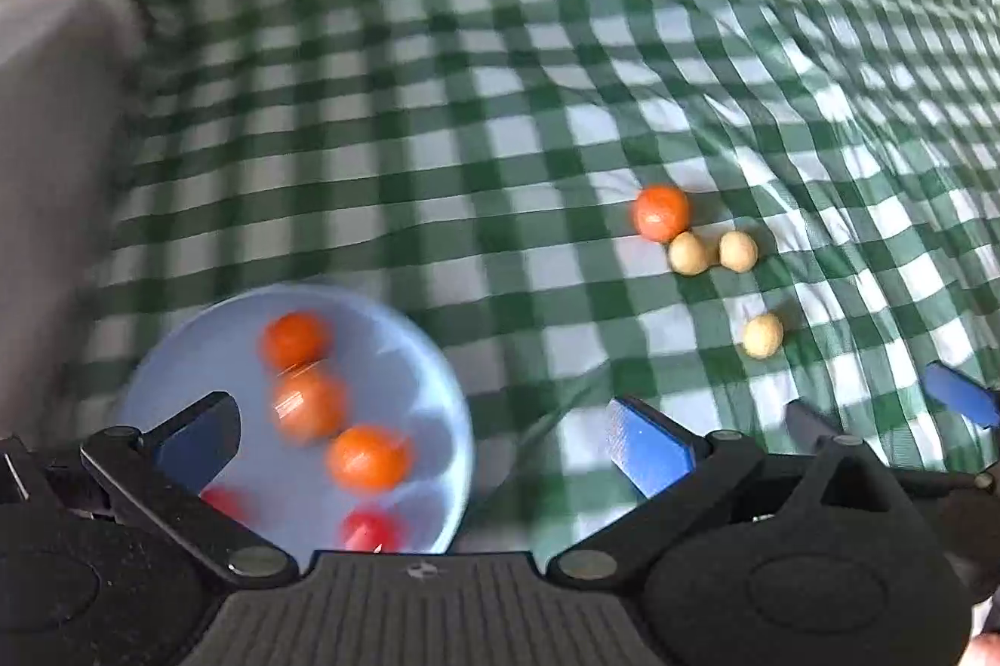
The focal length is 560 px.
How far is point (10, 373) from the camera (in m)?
0.240
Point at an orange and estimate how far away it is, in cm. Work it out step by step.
Location: (368, 458)
Opposite edges: (329, 446), (408, 472)
Size in pixels = √((408 - 329)² + (472 - 446)²) = 83 px
Real size ≈ 4.0 cm
Distance from the camera = focal length · real size / size in pixels = 560 · 4.0 / 83 = 27.0 cm
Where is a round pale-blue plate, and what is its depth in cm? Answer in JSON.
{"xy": [398, 377], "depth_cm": 29.5}
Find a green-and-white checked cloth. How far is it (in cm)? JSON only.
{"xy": [452, 6], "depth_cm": 47.2}
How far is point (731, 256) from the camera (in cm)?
31.6
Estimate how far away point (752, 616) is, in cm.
4.4
